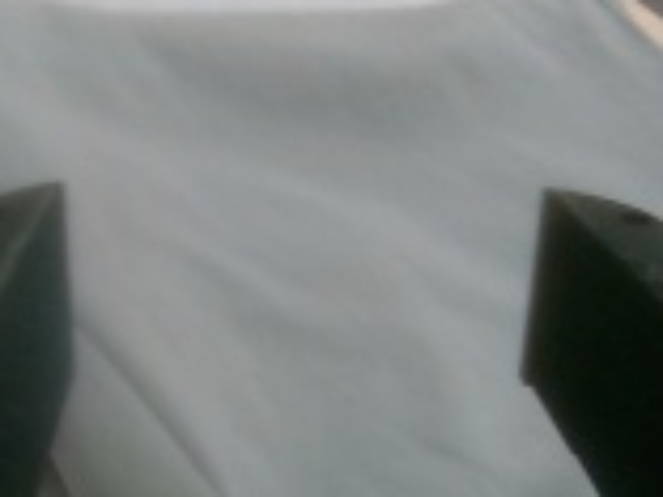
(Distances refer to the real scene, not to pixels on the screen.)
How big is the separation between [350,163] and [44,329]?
0.166m

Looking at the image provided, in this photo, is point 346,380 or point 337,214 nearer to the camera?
point 346,380

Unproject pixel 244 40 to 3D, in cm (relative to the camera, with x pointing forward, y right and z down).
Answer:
(25.5, -2.5, -5.8)

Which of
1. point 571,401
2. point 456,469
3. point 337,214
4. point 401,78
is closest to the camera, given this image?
point 571,401

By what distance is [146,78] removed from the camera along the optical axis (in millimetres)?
227

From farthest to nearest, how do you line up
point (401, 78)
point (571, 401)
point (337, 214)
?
1. point (401, 78)
2. point (337, 214)
3. point (571, 401)

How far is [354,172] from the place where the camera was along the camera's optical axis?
251mm

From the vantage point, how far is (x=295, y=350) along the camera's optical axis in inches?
7.58

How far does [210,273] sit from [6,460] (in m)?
0.119

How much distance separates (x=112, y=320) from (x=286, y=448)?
0.132 ft

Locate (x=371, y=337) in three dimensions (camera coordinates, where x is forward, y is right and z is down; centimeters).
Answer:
(20.5, 0.8, 1.9)

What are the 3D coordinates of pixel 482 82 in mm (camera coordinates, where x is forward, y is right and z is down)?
(314, 49, -55)

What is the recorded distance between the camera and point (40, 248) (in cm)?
9.2

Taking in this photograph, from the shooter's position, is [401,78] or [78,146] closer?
[78,146]

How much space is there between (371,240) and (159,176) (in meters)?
0.057

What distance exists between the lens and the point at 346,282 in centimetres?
21.7

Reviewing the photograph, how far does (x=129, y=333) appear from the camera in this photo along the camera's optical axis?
0.170 meters

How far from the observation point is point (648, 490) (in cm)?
9.0

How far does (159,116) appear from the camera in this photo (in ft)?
0.740

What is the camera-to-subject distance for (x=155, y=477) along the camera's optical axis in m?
0.128

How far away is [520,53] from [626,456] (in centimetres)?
26.6

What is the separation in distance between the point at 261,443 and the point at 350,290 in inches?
2.15
